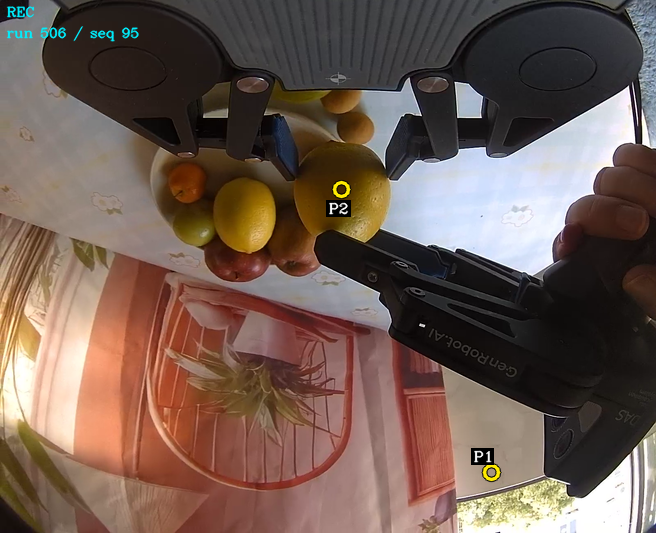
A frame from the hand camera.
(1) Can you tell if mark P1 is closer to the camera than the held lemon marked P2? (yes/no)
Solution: No
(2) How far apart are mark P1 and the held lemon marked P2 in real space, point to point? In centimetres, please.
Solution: 104.6 centimetres
